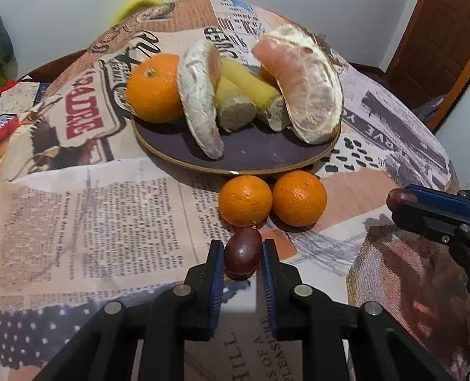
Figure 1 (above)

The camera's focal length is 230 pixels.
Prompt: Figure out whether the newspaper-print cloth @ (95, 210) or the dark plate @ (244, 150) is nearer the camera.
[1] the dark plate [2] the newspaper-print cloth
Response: 2

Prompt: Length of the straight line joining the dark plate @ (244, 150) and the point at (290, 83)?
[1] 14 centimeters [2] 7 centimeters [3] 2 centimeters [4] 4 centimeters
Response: 2

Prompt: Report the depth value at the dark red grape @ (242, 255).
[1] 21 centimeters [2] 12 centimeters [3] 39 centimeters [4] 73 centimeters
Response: 2

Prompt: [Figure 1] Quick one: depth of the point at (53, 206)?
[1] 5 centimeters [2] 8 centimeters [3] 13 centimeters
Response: 3

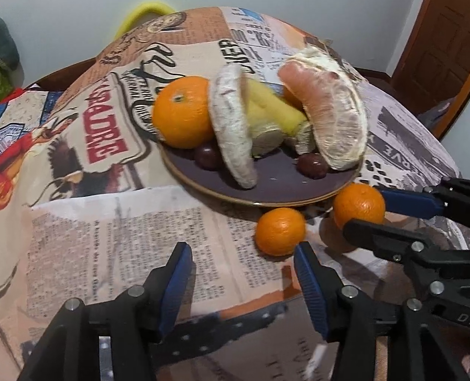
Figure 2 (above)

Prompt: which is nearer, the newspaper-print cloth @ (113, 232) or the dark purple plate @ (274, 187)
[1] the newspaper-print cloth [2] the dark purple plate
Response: 1

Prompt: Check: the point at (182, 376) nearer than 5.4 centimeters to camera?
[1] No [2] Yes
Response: 1

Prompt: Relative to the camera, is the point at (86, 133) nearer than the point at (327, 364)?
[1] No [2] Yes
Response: 1

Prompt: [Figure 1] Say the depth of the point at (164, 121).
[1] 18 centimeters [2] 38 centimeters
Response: 1

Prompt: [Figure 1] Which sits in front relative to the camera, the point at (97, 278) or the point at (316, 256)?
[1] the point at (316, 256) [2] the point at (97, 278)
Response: 2

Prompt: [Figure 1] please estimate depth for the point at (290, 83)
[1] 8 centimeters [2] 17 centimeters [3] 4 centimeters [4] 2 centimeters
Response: 2

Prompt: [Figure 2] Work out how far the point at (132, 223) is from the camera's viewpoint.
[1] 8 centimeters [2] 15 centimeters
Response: 2

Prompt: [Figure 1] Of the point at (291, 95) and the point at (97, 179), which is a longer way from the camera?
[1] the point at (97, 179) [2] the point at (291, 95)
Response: 2

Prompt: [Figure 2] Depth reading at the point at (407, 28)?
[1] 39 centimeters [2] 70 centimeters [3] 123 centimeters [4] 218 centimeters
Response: 3

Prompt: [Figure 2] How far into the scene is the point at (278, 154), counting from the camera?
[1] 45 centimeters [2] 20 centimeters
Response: 2

